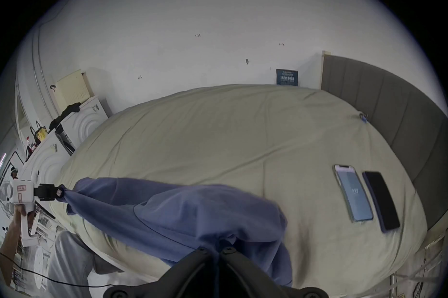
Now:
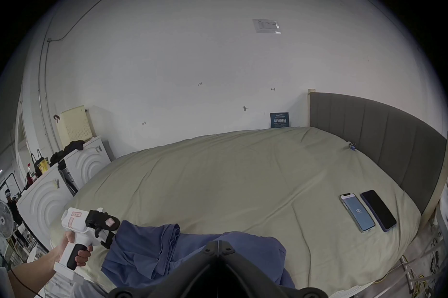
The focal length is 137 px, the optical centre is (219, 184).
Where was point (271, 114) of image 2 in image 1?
[277, 70]
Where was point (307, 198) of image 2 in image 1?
[288, 159]
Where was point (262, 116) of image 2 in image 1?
[267, 72]
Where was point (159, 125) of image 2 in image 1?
[155, 79]
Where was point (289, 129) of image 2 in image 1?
[296, 87]
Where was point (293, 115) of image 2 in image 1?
[304, 76]
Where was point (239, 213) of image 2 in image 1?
[198, 164]
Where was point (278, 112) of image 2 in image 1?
[286, 69]
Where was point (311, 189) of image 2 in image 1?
[297, 149]
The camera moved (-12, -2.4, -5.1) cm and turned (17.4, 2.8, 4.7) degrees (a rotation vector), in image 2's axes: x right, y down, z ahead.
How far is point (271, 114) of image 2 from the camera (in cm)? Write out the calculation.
Match in image 1: (277, 70)
Lens distortion: too large to triangulate
Depth ≈ 106.5 cm
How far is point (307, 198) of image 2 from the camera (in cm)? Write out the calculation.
Match in image 1: (288, 159)
Lens distortion: too large to triangulate
Depth ≈ 35.1 cm
